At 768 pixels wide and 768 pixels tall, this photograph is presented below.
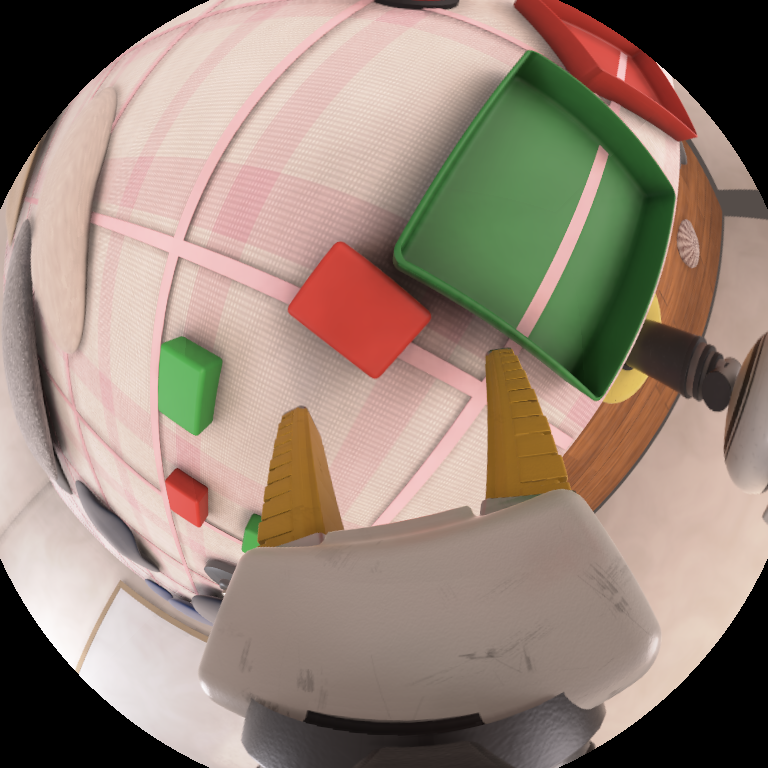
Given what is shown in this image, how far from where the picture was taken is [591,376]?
173mm

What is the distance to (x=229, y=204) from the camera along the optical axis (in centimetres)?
15.0

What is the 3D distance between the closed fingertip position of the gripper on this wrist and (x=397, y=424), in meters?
0.062

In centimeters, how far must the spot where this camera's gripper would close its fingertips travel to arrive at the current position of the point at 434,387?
5.3

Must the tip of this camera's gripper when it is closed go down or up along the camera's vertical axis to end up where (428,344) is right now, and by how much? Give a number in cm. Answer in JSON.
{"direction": "up", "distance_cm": 4.0}

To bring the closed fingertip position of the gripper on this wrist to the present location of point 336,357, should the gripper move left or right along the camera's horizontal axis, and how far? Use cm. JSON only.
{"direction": "left", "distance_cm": 4.8}

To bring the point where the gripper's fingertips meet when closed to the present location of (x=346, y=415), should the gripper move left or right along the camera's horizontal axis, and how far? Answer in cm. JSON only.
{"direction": "left", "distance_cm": 4.3}

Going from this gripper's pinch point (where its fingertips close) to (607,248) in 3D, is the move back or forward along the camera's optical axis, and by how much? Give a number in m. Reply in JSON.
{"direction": "back", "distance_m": 0.019}

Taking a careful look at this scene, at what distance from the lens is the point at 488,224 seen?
0.507ft

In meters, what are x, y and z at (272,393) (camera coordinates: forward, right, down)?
(0.214, -0.101, 0.009)

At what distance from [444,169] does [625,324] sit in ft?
0.639

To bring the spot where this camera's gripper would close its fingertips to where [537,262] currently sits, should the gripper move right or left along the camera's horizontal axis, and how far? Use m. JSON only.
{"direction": "right", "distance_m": 0.114}

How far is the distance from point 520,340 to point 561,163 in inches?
7.16

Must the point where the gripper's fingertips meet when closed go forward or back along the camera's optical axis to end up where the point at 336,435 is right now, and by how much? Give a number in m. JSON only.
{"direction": "forward", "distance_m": 0.061}

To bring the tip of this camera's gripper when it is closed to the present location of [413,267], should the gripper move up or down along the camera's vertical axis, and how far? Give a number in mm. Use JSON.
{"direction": "up", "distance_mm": 72}

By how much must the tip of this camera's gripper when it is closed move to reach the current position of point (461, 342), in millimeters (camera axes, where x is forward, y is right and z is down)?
(26, 52, -42)

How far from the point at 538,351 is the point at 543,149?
18.7 centimetres

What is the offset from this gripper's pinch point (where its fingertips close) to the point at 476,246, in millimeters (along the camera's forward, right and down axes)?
(-6, 59, -111)

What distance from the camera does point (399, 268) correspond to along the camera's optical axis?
0.504 ft

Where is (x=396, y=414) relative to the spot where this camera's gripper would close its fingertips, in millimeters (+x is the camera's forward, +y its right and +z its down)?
(52, 1, 18)
